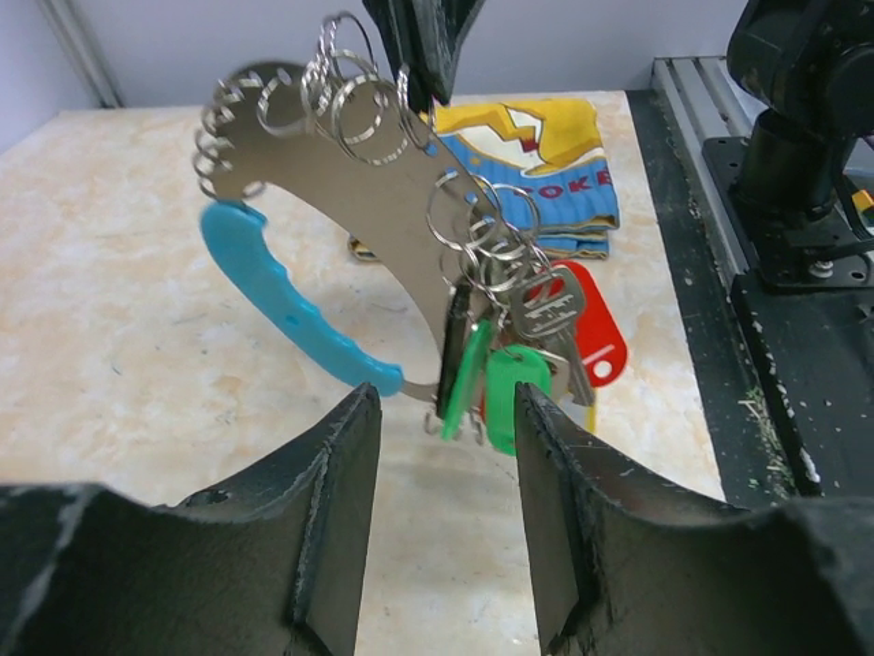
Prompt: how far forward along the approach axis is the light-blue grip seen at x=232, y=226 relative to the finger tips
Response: It's 0.057m.

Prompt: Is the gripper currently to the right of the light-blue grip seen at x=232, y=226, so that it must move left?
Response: Yes

